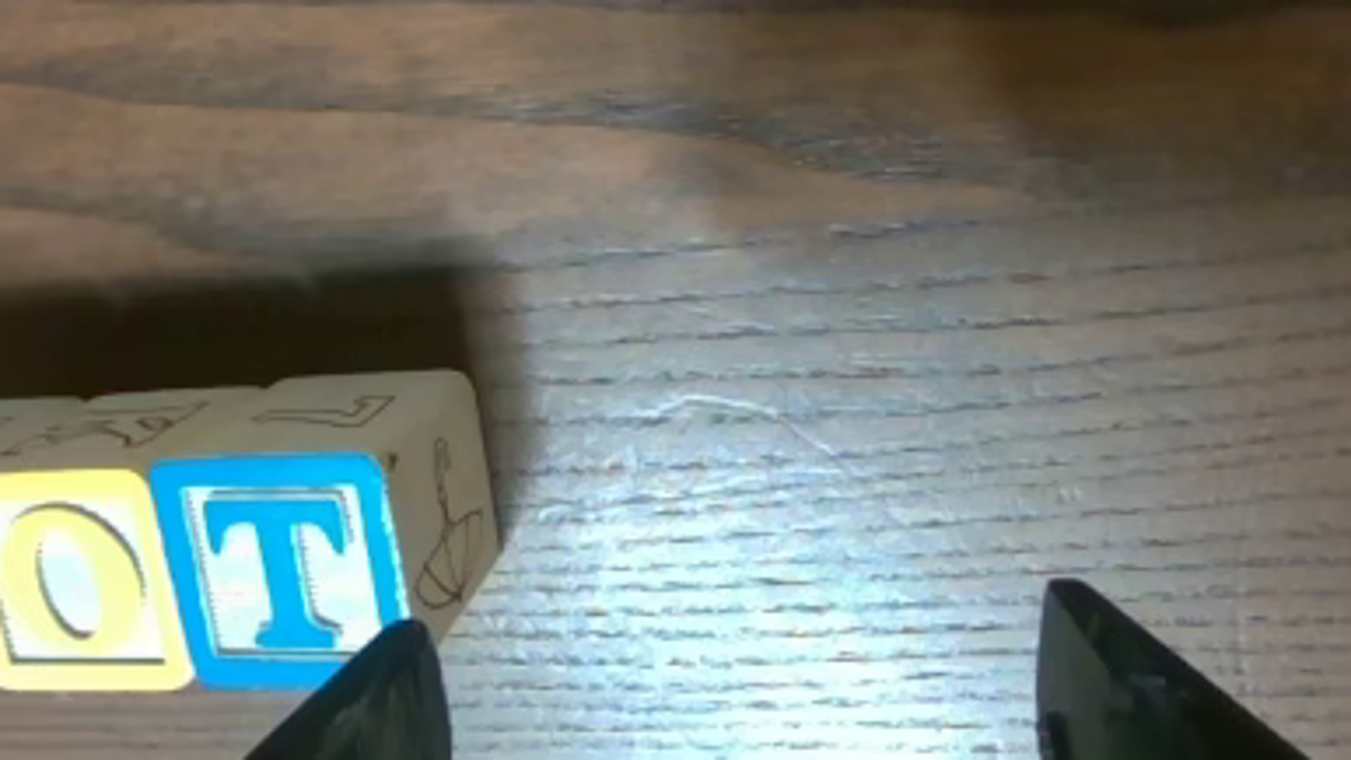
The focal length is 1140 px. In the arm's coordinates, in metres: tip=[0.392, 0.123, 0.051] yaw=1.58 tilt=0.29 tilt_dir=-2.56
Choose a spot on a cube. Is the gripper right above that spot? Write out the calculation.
Cube: at (43, 506)
Spot straight below the gripper: (778, 466)
Gap right in the picture ≈ -0.086 m
Gap up in the picture ≈ 0.000 m
Picture right, in the arm's axes = (cos(yaw), sin(yaw)) = (cos(1.58), sin(1.58)) = (-0.009, 1.000)
Picture up, in the arm's axes = (-sin(yaw), cos(yaw)) = (-1.000, -0.009)
Move = gap right × picture right + gap up × picture up = -0.086 × (-0.009, 1.000) + 0.000 × (-1.000, -0.009) = (0.001, -0.086) m
New position = tip + move = (0.392, 0.123) + (0.001, -0.086) = (0.393, 0.037) m
Distance to move = √(0.001² + (-0.086)²) = 0.086 m
Lined up (within 0.02 m)? 0.086 ≥ 0.02, so no
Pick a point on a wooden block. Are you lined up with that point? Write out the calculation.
Wooden block: at (323, 502)
Spot straight below the gripper: (778, 466)
Gap right in the picture ≈ -0.049 m
Gap up in the picture ≈ 0.002 m
Picture right, in the arm's axes = (cos(yaw), sin(yaw)) = (cos(1.58), sin(1.58)) = (-0.009, 1.000)
Picture up, in the arm's axes = (-sin(yaw), cos(yaw)) = (-1.000, -0.009)
Move = gap right × picture right + gap up × picture up = -0.049 × (-0.009, 1.000) + 0.002 × (-1.000, -0.009) = (-0.002, -0.049) m
New position = tip + move = (0.392, 0.123) + (-0.002, -0.049) = (0.390, 0.074) m
Distance to move = √((-0.002)² + (-0.049)²) = 0.049 m
Lined up (within 0.02 m)? 0.049 ≥ 0.02, so no
